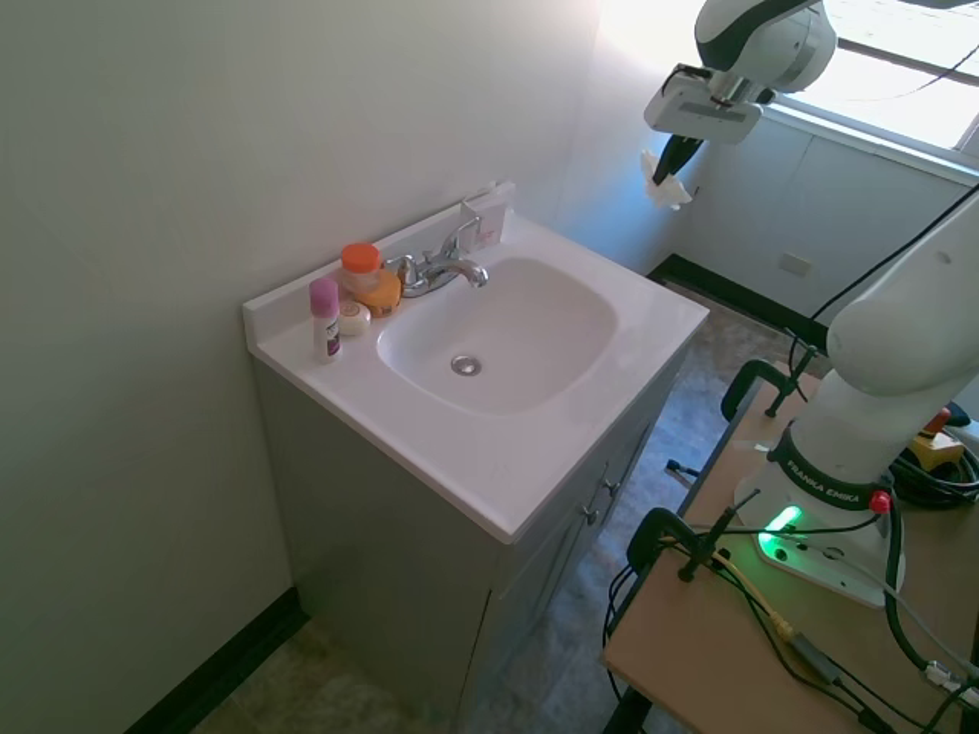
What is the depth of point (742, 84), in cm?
85.9
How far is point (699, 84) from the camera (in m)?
0.881
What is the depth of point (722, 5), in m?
0.718
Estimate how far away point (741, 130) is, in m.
0.967
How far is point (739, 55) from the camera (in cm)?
73.5
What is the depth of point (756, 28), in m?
0.697
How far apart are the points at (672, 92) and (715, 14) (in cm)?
14.3
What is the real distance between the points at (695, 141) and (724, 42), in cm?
24.5
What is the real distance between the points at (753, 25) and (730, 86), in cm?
17.2
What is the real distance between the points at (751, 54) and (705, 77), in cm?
14.4
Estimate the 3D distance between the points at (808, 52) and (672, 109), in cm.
19.0
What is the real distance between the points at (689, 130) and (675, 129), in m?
0.028
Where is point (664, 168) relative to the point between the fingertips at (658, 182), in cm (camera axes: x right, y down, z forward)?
0.1, -1.3, -3.2
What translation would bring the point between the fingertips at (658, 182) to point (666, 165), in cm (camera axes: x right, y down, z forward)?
0.2, -1.6, -3.7
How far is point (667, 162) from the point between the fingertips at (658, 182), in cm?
4.6
